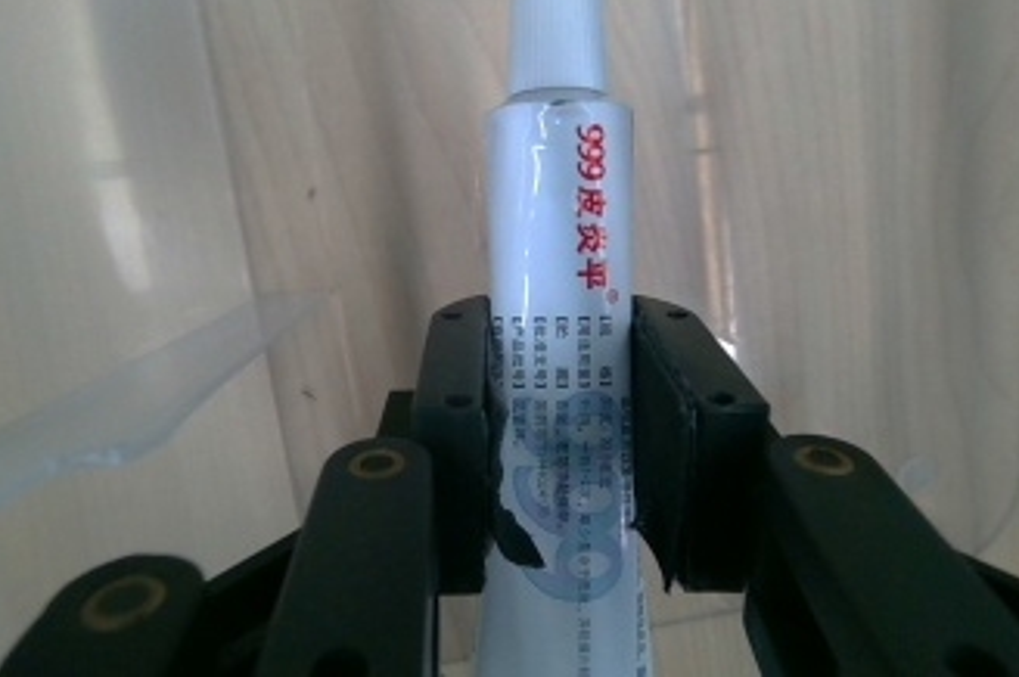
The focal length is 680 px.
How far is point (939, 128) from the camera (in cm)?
14.9
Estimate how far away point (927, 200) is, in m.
0.152
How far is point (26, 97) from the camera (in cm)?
13.3
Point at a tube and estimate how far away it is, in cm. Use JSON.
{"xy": [563, 628], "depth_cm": 9.0}
